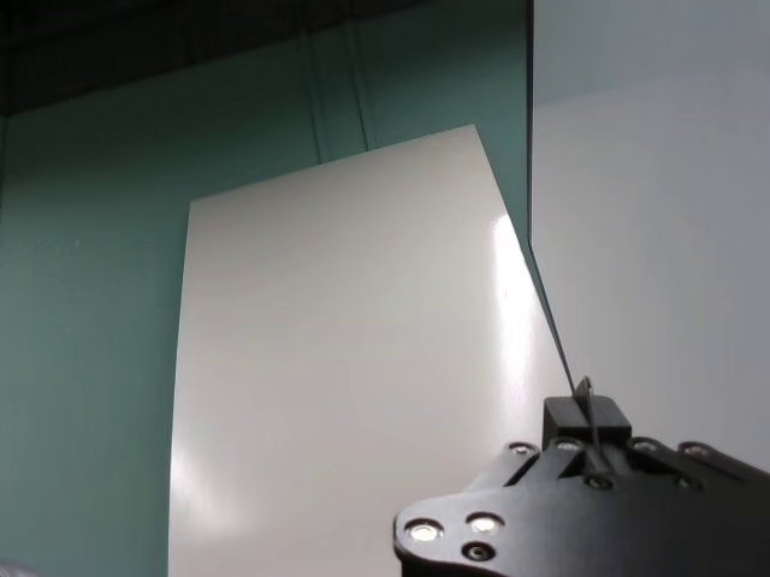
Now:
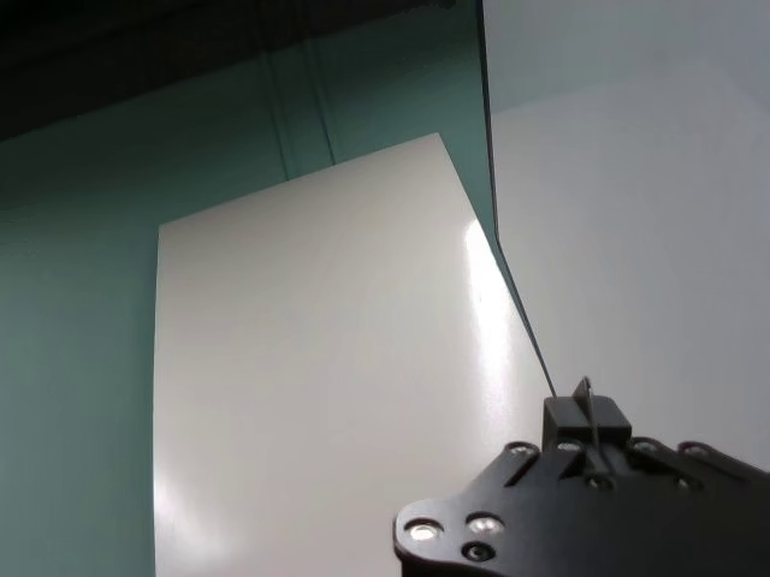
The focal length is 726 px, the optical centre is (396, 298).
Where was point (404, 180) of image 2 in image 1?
[437, 171]
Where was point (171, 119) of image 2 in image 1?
[208, 96]
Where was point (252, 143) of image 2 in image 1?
[286, 124]
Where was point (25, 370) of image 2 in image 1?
[52, 337]
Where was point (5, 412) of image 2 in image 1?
[30, 377]
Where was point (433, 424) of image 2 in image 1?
[451, 418]
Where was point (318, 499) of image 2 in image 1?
[331, 484]
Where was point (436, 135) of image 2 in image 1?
[471, 126]
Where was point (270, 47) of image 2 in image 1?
[310, 29]
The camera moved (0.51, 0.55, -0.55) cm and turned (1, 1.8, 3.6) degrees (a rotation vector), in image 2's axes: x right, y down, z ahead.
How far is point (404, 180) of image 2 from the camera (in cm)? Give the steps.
Match in image 1: (437, 171)
Lens distortion: small
With the camera's turn undone = (437, 171) rotated by (-1, -1.8, -3.6) degrees = (406, 183)
Disparity in y = 183 − 180 = 3 px, too small to triangulate
Estimated depth ≈ 210.2 cm
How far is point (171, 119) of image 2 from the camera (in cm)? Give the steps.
Match in image 1: (208, 96)
Lens distortion: small
With the camera's turn undone = (208, 96) rotated by (-1, -1.8, -3.6) degrees = (172, 121)
Disparity in y = 121 − 119 = 2 px, too small to triangulate
Estimated depth ≈ 254.7 cm
